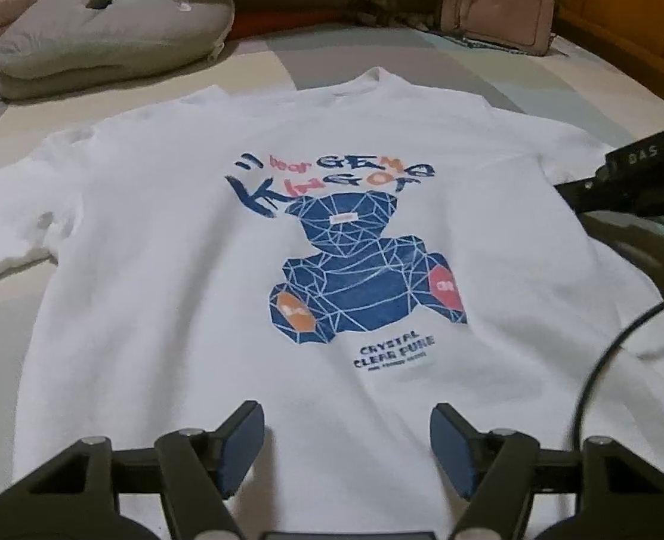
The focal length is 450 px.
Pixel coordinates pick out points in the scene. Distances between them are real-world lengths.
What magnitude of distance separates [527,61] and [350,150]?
47.7cm

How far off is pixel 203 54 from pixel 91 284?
1.186ft

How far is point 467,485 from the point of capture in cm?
9.8

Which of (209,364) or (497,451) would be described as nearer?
(497,451)

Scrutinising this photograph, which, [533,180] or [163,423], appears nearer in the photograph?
[163,423]

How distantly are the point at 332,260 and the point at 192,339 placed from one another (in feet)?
0.279

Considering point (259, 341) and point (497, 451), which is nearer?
point (497, 451)

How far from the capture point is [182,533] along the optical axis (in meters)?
0.058

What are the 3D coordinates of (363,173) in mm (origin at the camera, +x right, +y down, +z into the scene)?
(21, -67, 302)

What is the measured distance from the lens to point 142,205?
26.6 cm

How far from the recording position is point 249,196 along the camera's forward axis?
0.277 meters

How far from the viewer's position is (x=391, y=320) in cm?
21.1

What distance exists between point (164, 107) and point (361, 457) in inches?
13.55

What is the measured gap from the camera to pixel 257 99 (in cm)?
38.6

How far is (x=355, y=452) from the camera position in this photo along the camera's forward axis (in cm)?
16.2

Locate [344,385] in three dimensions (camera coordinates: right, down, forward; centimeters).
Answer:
(0.5, 4.9, 18.4)

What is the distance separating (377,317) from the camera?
212 millimetres
